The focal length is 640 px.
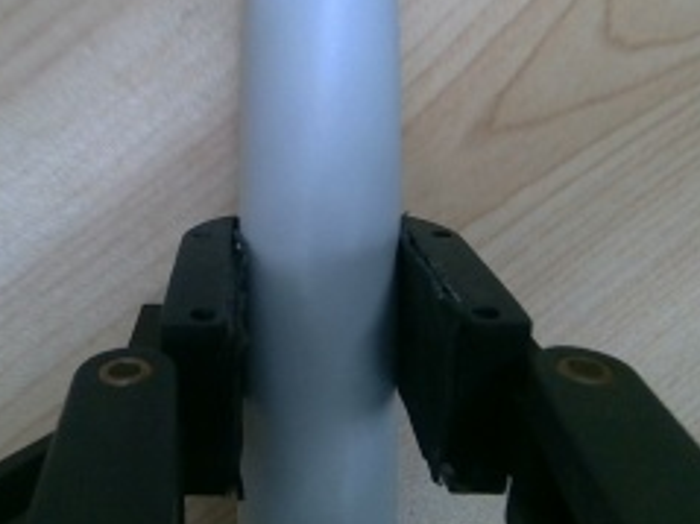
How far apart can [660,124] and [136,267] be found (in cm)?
10.1

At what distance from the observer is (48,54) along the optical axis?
0.338 feet

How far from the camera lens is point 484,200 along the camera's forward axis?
12.2 cm

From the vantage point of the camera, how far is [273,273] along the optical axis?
0.288 ft

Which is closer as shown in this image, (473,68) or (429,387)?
(429,387)

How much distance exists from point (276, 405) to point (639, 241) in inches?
3.10

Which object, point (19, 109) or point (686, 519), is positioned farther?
point (19, 109)

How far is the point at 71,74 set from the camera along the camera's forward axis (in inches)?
4.11

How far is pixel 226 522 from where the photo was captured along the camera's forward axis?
0.101 m

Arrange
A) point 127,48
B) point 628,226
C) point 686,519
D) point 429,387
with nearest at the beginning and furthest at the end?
point 686,519, point 429,387, point 127,48, point 628,226

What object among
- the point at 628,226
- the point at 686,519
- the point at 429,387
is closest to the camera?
the point at 686,519

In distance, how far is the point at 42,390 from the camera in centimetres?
10.8

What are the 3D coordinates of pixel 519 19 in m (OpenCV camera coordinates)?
(0.031, -0.045, 0.121)

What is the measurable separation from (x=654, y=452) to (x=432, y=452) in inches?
1.06

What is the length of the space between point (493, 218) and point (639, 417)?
0.058 meters

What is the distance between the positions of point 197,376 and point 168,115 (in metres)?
0.055

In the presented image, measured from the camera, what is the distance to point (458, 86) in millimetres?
119

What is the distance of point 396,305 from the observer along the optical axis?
0.095 m

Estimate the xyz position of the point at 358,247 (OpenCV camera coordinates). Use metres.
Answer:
(0.001, -0.002, 0.088)

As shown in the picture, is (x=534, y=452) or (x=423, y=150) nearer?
(x=534, y=452)

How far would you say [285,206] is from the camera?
86 millimetres

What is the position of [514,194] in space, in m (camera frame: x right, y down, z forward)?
(0.029, -0.013, 0.123)

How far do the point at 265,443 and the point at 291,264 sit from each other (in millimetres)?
26
